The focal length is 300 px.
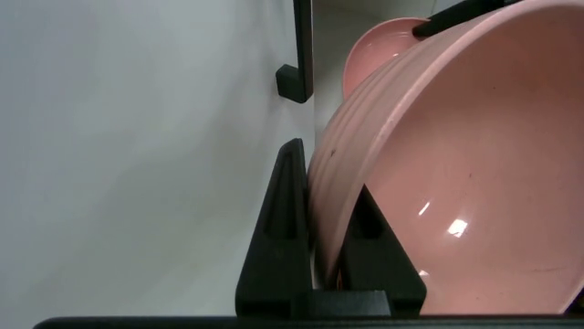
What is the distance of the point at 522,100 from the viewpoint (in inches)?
4.98

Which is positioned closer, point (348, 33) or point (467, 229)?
point (467, 229)

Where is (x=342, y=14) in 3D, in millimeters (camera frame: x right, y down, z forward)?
(97, -303, 565)

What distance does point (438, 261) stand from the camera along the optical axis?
0.15 meters

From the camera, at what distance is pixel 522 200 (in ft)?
0.46

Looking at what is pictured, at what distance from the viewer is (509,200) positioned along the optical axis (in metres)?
0.14

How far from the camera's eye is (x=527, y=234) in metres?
0.14

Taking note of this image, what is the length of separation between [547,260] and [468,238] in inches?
1.24

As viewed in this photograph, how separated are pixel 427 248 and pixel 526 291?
0.04 metres

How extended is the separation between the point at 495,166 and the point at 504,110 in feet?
0.09

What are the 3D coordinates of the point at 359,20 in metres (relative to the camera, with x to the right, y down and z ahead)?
(0.125, -0.284, 0.552)

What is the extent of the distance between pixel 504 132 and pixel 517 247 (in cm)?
5.4

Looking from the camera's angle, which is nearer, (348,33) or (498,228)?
(498,228)

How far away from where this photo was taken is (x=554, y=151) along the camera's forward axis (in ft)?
0.43

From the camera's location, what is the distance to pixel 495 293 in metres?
0.14

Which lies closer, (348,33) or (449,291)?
(449,291)

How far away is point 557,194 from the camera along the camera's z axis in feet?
0.44

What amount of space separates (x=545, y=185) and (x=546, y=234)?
22 millimetres

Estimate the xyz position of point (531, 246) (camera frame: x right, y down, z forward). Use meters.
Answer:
(0.111, 0.035, 0.136)

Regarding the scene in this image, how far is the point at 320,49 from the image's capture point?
51.2cm
